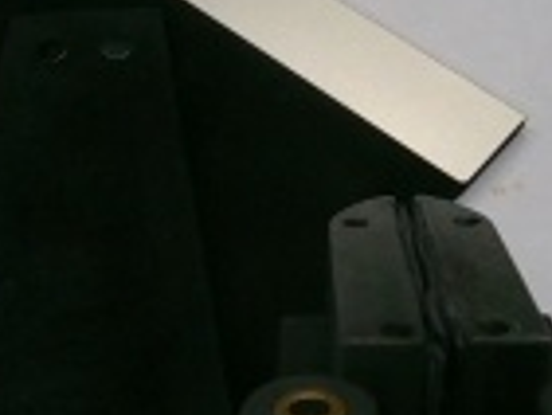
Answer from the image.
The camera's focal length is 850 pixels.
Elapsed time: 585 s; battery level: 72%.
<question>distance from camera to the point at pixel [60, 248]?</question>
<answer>It's about 7.5 in away.</answer>
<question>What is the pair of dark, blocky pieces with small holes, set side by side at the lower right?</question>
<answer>The pair of dark, blocky pieces appears to be the jaws of the gripper.</answer>
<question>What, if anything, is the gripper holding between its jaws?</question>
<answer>Nothing visible.</answer>
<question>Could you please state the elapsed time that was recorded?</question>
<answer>The recorded elapsed time is 585 s.</answer>
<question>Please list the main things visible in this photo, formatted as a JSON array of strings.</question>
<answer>["black gripper jaws", "dark panel with two holes", "pale beige flat panel with a dark edge", "round dark part with a gold-coloured ring", "light-coloured surface"]</answer>
